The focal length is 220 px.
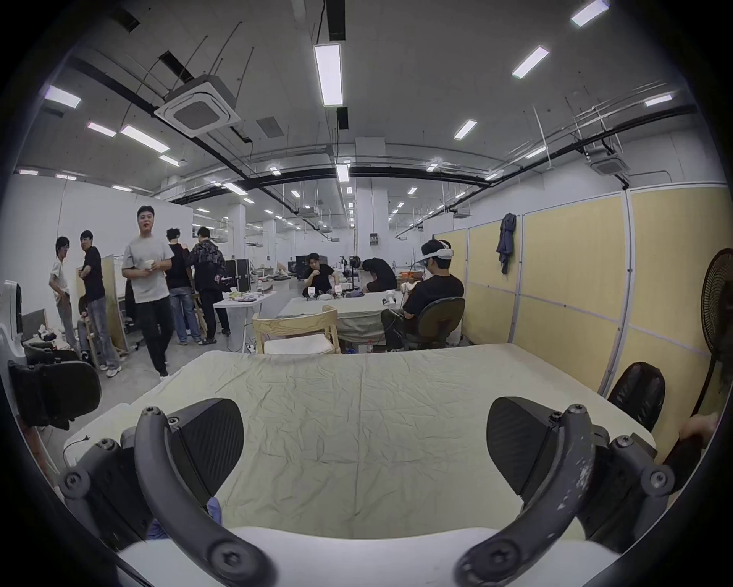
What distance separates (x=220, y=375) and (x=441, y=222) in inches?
146.38

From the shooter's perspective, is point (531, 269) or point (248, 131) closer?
point (531, 269)

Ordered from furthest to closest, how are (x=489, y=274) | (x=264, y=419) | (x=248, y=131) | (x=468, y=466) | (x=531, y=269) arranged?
(x=248, y=131), (x=489, y=274), (x=531, y=269), (x=264, y=419), (x=468, y=466)

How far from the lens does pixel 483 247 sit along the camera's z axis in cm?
207.7

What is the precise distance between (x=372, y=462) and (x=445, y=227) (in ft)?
11.713

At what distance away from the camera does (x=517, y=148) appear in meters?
4.975

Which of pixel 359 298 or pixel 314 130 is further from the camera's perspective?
pixel 314 130

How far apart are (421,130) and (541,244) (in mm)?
6514

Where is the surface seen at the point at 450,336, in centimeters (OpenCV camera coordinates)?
(98.4, 49.0, 238.9)

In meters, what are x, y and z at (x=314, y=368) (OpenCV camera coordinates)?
(-0.262, 0.376, 1.031)

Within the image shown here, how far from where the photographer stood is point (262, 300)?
5.885ft

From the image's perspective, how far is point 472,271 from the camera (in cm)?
233.8

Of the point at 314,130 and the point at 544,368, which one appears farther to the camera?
the point at 314,130

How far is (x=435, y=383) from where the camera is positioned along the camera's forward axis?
0.861 m

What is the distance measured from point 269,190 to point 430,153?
238.44 inches

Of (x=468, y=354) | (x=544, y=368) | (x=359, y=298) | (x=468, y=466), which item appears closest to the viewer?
(x=468, y=466)

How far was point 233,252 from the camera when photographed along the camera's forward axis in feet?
24.963

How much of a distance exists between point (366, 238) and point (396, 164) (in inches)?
108.63

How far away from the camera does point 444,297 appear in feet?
5.278

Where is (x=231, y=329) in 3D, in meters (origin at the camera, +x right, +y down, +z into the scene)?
(-2.265, 0.598, 3.152)

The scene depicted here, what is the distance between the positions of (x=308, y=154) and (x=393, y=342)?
6385 mm

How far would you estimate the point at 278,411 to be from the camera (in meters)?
0.688

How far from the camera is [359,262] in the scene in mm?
5900
